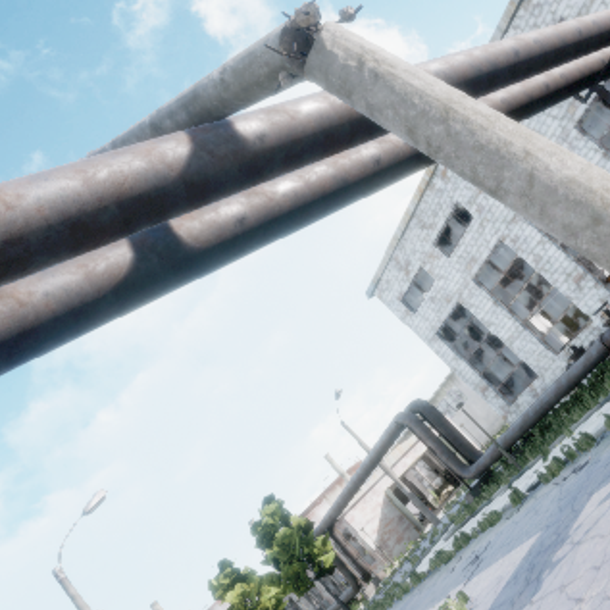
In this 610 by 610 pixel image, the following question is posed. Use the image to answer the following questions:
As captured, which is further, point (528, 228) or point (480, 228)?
point (480, 228)

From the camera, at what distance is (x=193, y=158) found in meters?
4.62

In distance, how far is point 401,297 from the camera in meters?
31.7

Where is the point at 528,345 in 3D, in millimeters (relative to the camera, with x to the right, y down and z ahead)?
(10236, 1812, 26734)

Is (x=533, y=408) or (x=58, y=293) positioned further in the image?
(x=533, y=408)

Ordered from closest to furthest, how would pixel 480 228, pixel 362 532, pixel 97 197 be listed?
pixel 97 197 < pixel 480 228 < pixel 362 532

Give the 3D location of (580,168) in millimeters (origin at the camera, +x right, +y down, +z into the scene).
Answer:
(1370, -681, 2812)

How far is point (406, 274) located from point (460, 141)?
27.9m

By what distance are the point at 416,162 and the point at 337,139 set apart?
1.95 meters

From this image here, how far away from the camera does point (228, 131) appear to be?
484 centimetres

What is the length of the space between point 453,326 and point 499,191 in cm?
3057

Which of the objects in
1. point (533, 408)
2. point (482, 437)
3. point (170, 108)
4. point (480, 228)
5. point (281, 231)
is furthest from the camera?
point (482, 437)

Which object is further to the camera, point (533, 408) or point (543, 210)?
point (533, 408)

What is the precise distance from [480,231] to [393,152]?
66.4 ft

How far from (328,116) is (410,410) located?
25721 millimetres

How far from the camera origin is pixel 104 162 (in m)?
4.36

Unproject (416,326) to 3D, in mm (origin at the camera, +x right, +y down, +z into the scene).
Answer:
(6034, 1030, 31806)

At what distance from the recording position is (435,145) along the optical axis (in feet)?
10.6

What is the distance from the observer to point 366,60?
11.3 ft

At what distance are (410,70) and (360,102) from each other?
1.14ft

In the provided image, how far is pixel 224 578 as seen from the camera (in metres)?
54.6

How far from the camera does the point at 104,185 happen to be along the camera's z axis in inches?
168

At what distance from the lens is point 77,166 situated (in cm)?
431
